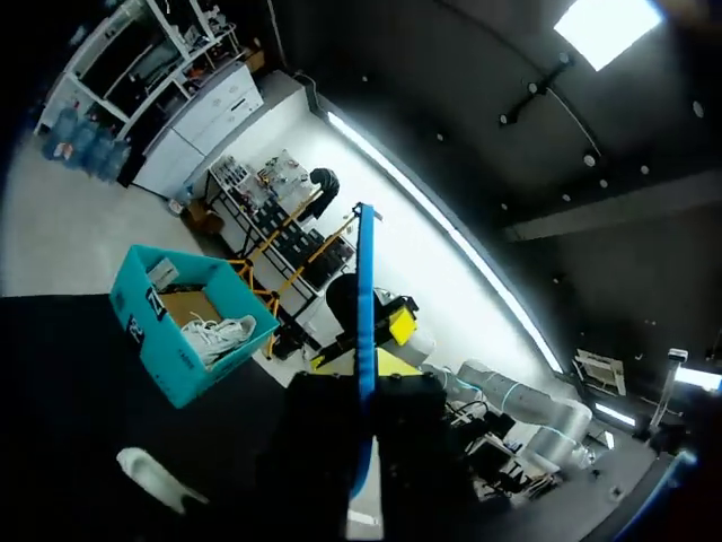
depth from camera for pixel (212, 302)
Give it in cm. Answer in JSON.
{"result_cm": 67.0}

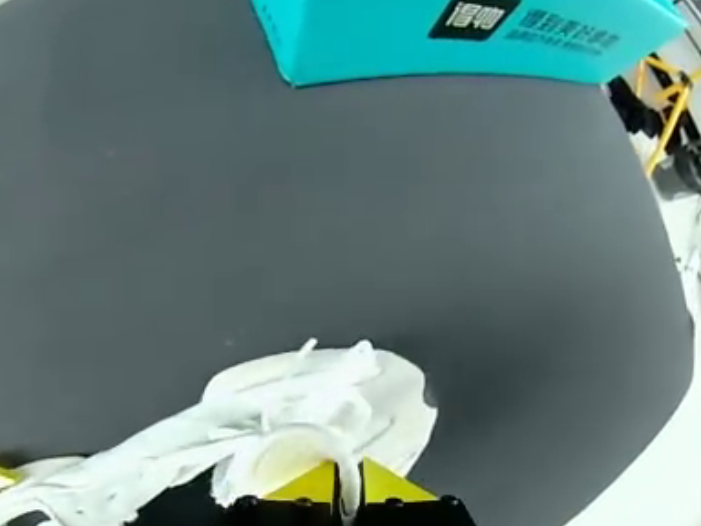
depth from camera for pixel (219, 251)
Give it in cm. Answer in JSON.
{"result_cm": 22.6}

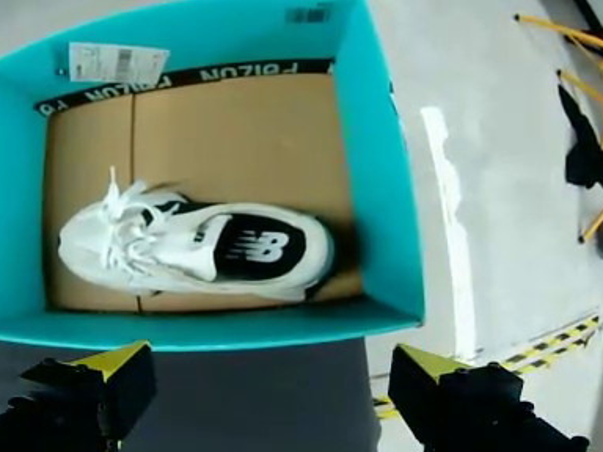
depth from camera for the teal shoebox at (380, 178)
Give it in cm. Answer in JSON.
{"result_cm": 27.3}

